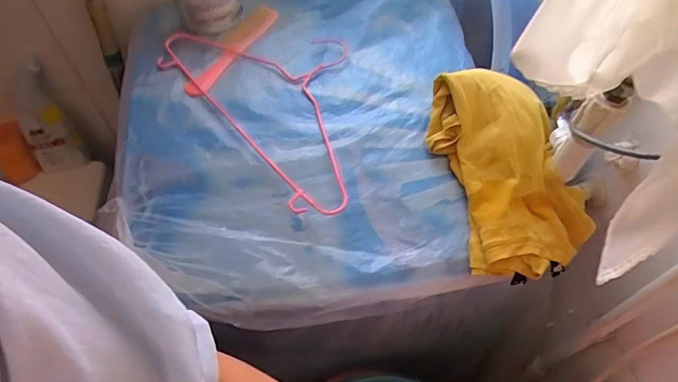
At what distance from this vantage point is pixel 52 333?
0.217m

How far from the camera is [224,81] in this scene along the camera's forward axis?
2.058 ft

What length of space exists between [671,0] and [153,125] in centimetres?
56.3

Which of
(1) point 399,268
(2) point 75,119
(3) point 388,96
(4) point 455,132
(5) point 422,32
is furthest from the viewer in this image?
(2) point 75,119

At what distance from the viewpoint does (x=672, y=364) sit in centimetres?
48.3

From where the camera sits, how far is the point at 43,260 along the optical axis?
248 millimetres

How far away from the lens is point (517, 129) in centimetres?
53.0

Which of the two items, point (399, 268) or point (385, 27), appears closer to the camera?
point (399, 268)

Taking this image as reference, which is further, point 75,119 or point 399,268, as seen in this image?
point 75,119

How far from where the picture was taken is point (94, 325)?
0.256 meters

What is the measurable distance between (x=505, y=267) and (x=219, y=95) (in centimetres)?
44.3

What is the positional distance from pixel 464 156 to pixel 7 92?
0.830 metres

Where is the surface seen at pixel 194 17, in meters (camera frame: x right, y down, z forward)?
(-0.214, -0.258, 0.643)

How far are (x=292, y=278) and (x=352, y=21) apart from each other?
0.434 m

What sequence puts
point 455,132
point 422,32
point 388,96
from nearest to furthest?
1. point 455,132
2. point 388,96
3. point 422,32

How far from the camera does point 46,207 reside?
261mm

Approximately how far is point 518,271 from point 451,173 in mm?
145

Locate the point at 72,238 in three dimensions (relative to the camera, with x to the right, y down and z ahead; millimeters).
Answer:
(-162, 29, 264)

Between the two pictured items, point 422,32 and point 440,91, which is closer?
point 440,91

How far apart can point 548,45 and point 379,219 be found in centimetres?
28.6

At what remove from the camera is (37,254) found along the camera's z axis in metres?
0.247

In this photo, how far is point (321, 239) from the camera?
1.701ft

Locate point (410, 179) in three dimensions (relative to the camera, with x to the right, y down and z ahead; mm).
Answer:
(92, -15, 558)
